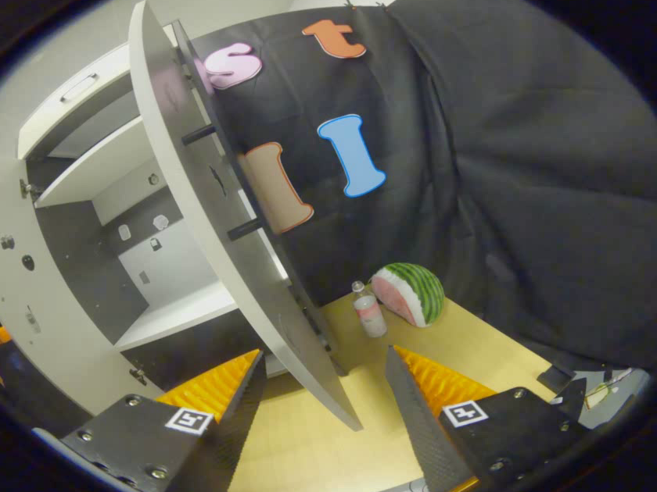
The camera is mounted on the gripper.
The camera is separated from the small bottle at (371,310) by 52.8 cm.
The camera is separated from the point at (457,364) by 40.8 cm.
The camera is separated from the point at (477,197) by 87.0 cm.
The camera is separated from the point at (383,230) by 98.0 cm.
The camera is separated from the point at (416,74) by 68.3 cm.
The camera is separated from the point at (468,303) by 120.0 cm.
